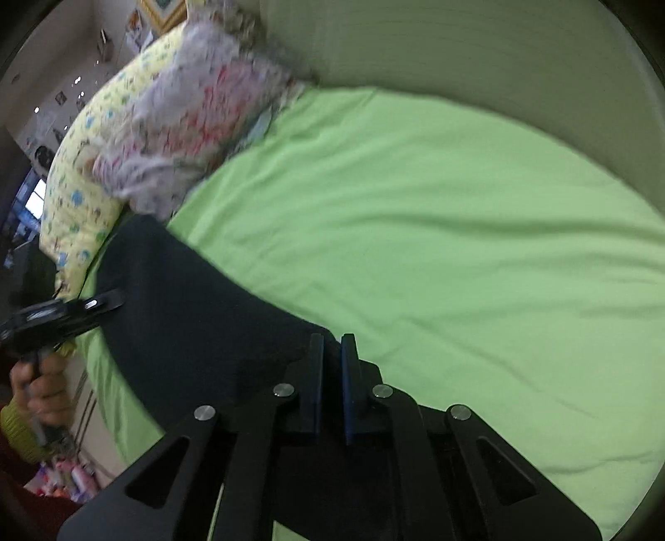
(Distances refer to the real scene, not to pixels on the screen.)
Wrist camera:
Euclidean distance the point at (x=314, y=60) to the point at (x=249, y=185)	28.0 cm.
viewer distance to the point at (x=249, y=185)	30.8 cm.
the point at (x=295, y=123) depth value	30.1 cm.
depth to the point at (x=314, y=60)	34.2 cm.
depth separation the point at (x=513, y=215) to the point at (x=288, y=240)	9.1 cm.
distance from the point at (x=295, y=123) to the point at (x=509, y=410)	38.9 cm.
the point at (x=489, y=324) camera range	16.6 cm.
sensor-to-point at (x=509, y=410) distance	13.2 cm.
